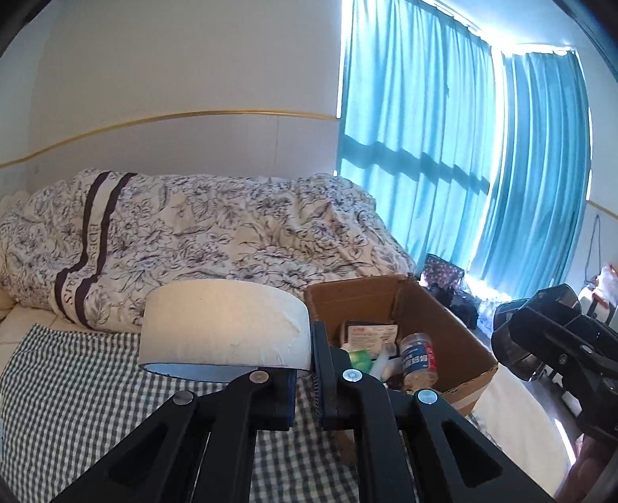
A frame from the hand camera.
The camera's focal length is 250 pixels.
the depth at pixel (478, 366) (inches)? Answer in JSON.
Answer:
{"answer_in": 11.0}
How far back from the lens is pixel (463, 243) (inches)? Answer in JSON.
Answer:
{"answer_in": 74.1}
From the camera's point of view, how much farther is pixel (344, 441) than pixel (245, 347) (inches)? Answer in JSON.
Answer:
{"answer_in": 6.5}
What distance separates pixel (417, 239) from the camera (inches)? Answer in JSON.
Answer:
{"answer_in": 67.9}
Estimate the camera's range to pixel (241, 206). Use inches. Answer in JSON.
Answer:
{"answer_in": 29.1}
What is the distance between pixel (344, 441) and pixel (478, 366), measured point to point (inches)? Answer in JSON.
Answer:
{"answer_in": 9.0}
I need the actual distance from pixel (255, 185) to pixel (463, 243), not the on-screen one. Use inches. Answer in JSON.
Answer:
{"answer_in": 74.5}
